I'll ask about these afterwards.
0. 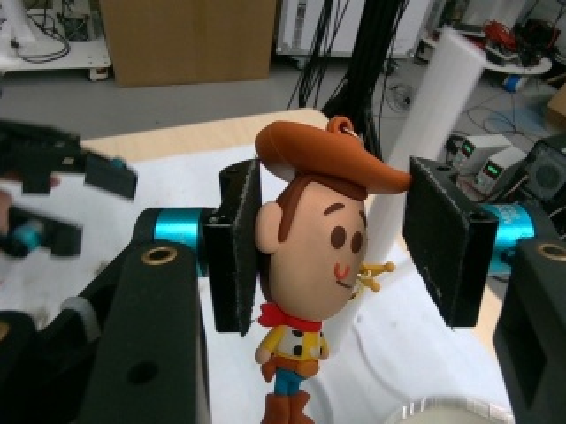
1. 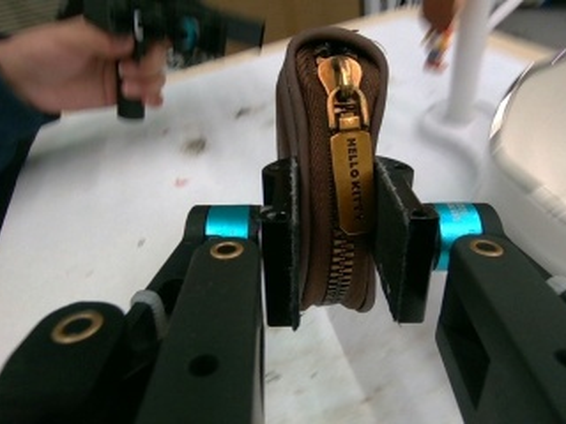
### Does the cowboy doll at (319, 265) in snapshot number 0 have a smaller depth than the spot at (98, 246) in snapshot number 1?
Yes.

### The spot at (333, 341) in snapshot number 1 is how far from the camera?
19.2 centimeters.

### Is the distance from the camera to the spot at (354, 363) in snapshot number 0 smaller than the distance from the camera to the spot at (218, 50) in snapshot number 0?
Yes.

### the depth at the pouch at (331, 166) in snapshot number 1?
11.1 centimeters.

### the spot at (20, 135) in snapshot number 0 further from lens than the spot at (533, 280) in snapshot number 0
Yes.

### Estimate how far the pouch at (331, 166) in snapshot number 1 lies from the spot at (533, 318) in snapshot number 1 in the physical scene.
6.8 centimeters.

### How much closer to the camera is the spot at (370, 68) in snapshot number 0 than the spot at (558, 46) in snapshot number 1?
56.6 centimeters.

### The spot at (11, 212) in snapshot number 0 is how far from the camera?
22.7 centimeters.

